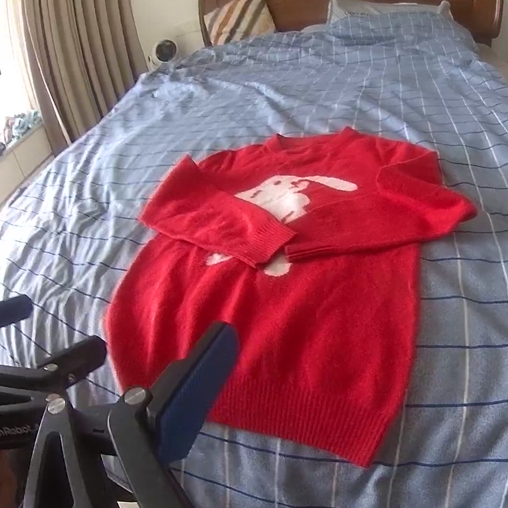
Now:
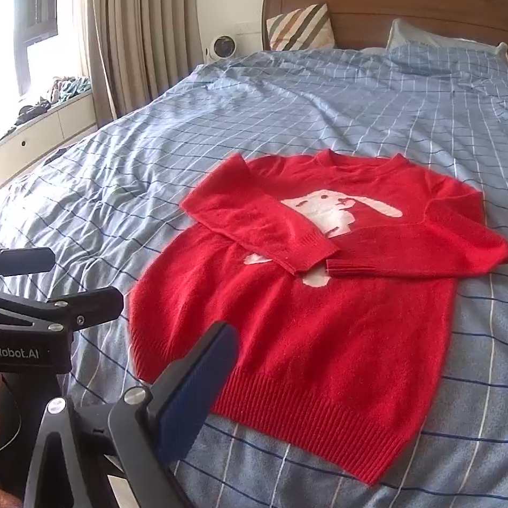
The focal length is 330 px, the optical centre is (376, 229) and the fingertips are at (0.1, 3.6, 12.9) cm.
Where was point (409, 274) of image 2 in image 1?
[369, 247]
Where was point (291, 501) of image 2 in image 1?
[294, 495]
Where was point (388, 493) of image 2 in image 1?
[384, 471]
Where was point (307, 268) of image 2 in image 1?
[267, 258]
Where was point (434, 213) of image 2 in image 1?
[385, 180]
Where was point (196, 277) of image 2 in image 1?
[163, 288]
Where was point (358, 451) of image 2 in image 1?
[346, 435]
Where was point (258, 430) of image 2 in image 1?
[247, 428]
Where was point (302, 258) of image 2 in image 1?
[261, 249]
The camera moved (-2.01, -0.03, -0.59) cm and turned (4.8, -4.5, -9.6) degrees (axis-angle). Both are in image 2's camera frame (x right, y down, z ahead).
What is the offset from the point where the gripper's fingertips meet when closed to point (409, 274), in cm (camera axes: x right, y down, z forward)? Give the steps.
Match in image 1: (369, 247)
Lens distortion: small
Corrected for the turn = (369, 247) rotated by (-4.8, 4.5, 9.6) degrees = (390, 276)
Shift in x = 390 - 409 = -19 px
Pixels from centre = 390 - 376 = 14 px
Depth = (focal length × move right - pixels from centre × move ahead) / shift = (330 × (-2.01) - 14 × (-0.59)) / (-19) = (-663.3 - (-8.26)) / (-19) = -655.04 / (-19) = 34.5 cm
Right of the camera = (x - centre x) × depth / focal length = (409 - 376) × 34.5 / 330 = 3.5 cm
Down from the camera = (y - centre y) × depth / focal length = (274 - 229) × 34.5 / 330 = 4.7 cm
Offset = (right, down, depth) - fingertips = (3.5, 4.7, 34.5) - (0.1, 3.6, 12.9) = (3.4, 1.1, 21.6) cm
Between the fingers? no
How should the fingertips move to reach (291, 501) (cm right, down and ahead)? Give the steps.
Match in image 1: (294, 495)
Lens distortion: too large to triangulate
Depth ≈ 19.4 cm
Right of the camera ≈ -6.9 cm
Down from the camera ≈ 22.2 cm
Offset = (right, down, depth) - fingertips = (-6.9, 22.2, 19.4) - (0.1, 3.6, 12.9) = (-7.0, 18.6, 6.5) cm
Between the fingers? no
